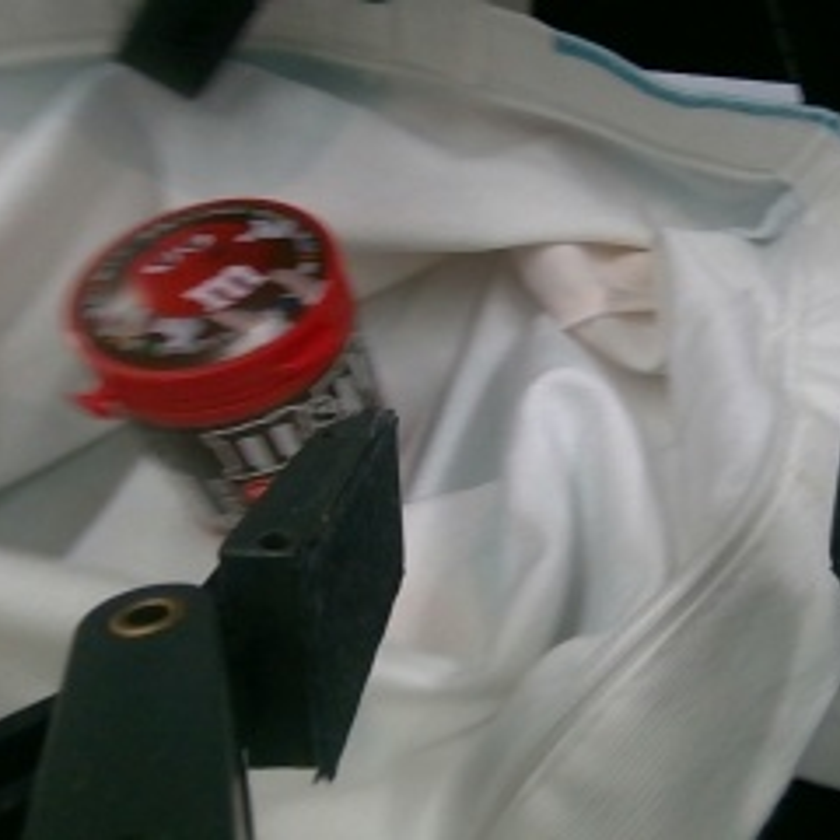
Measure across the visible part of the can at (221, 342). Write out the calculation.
Actual size ≈ 6.2 cm
Endpoints: (127, 419), (336, 249)
Apparent size = √((336 - 127)² + (419 - 249)²) = 269 px
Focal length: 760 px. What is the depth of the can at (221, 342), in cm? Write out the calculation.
Depth = focal length · actual size / apparent size = 760 · 6.2 / 269 = 17.5 cm
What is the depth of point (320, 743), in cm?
7.1
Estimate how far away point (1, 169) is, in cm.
21.1
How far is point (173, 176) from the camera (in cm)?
25.0
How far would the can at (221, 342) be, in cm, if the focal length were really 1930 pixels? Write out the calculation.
Depth = focal length · actual size / apparent size = 1930 · 6.2 / 269 = 44.5 cm
